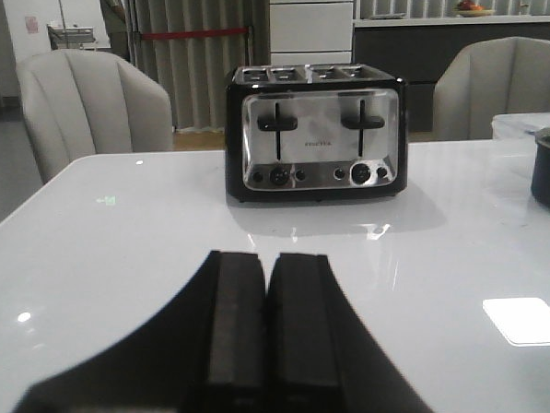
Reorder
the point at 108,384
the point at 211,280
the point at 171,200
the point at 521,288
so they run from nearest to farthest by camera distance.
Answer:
the point at 108,384, the point at 211,280, the point at 521,288, the point at 171,200

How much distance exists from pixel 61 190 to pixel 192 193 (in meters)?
0.215

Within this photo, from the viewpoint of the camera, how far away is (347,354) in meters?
0.079

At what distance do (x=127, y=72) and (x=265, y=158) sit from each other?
3.747 ft

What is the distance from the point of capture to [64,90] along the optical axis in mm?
1442

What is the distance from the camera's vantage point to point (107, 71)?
60.24 inches

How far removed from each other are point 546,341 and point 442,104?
1372mm

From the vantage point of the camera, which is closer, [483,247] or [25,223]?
[483,247]

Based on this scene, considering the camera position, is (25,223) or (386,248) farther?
(25,223)

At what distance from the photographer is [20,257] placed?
1.721ft

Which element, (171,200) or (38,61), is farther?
(38,61)

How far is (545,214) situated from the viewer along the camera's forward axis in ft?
1.997

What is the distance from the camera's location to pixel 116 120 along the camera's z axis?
158.8 cm

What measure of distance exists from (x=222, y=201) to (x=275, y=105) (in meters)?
0.166

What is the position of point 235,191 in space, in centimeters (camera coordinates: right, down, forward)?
(-5.6, -2.2, 64.2)

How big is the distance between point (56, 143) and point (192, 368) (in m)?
1.512

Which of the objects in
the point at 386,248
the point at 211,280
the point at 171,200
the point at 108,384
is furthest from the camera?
the point at 171,200

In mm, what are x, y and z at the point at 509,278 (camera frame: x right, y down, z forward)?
(238, 73, 470)

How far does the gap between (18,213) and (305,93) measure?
0.436 metres

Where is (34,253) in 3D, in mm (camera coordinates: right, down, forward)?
(-282, 55, 533)

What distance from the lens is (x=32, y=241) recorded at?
0.561m

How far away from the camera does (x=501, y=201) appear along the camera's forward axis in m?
0.650

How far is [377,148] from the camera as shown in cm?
62.4
